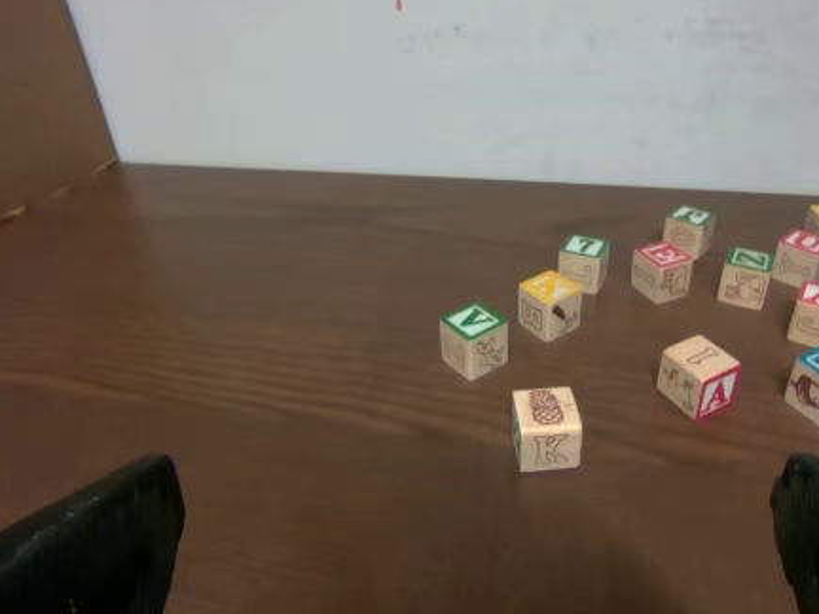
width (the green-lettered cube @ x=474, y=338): 4.5 centimeters
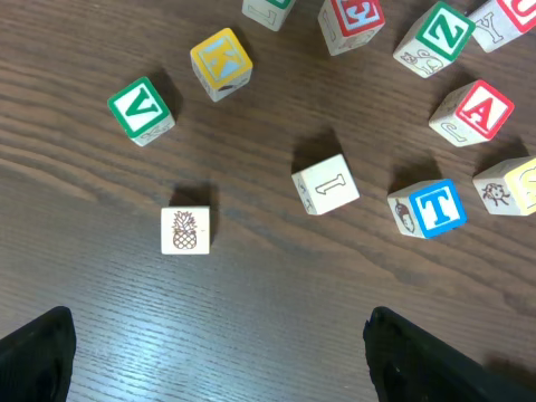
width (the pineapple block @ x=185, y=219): 3.0 centimeters
